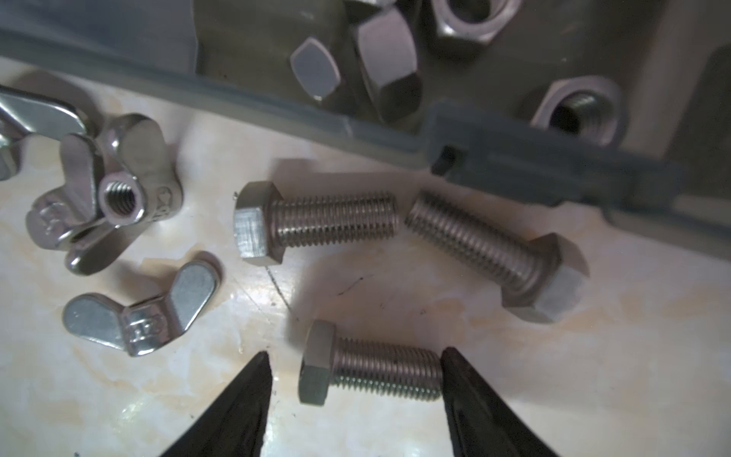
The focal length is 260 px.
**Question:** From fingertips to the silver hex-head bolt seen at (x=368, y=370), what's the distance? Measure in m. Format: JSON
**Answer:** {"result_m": 0.006}

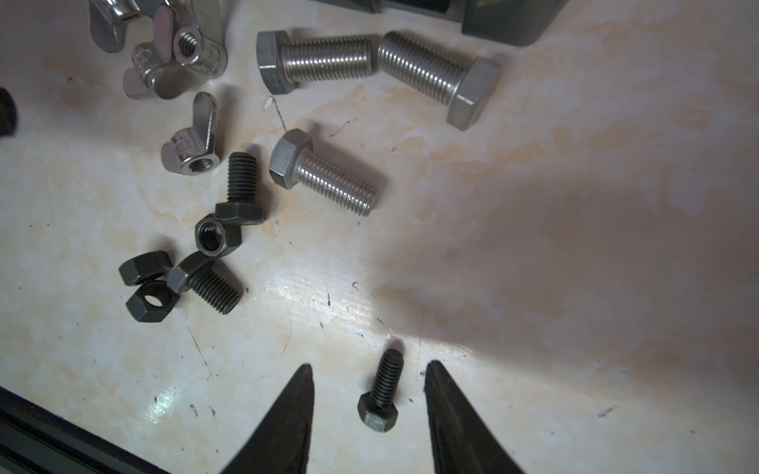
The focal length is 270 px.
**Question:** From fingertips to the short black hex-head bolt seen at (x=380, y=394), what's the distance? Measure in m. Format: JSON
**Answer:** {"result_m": 0.045}

